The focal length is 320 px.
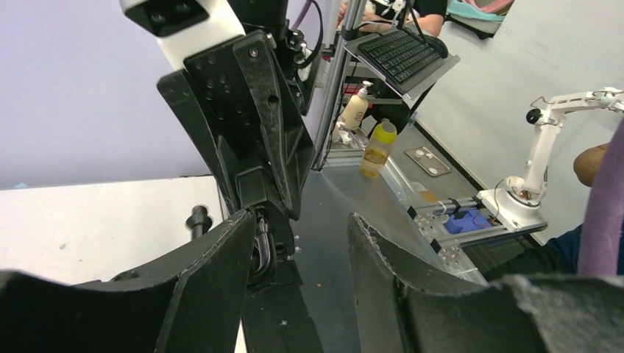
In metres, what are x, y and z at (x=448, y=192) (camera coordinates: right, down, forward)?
(1.046, 0.089, 2.404)

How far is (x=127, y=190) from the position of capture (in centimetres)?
77.2

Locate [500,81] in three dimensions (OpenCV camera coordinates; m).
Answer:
(1.351, -0.702, 2.246)

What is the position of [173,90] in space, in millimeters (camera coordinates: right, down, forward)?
(-92, -61, 213)

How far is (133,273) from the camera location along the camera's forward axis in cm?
7.6

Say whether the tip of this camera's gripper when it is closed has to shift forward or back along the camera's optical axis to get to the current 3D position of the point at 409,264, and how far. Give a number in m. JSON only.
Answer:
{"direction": "back", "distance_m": 0.066}

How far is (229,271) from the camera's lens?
4.19 inches

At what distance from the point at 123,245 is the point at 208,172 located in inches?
12.26

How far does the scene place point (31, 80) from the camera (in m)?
0.64

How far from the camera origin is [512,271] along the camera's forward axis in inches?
35.87

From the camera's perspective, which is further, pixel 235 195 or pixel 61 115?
pixel 61 115

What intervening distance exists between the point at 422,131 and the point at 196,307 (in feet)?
10.41

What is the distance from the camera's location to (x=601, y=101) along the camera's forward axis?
0.71 meters

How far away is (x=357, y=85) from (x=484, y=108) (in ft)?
5.40

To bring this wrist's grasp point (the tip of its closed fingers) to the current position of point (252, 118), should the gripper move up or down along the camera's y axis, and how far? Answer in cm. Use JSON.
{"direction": "up", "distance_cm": 6.4}

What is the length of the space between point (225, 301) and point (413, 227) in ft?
2.77

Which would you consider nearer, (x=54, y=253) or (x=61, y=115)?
(x=54, y=253)

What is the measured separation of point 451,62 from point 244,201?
0.92m

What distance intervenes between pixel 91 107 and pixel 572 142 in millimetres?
2325

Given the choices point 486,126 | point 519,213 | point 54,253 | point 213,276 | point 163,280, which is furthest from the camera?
point 486,126

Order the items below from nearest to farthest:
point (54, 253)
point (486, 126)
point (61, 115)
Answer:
point (54, 253) → point (61, 115) → point (486, 126)

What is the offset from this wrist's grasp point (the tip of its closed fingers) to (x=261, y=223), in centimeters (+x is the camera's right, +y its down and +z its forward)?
(-2.5, 1.0, 4.6)

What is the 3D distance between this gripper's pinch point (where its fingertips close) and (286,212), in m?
0.06

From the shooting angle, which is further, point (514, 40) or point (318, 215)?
point (514, 40)

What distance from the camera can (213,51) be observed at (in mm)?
213

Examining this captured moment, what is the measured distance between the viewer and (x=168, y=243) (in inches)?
27.09

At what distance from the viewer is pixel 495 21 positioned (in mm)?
2222
